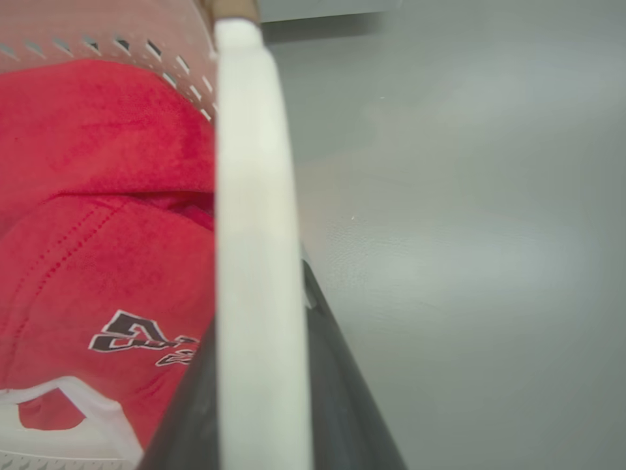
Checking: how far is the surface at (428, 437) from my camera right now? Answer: Roughly 19.3 cm from the viewpoint.
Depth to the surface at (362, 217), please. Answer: Close to 21.6 cm.
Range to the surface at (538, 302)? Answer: I'd estimate 20.5 cm.
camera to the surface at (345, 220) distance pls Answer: The depth is 21.7 cm.
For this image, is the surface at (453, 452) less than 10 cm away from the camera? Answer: no
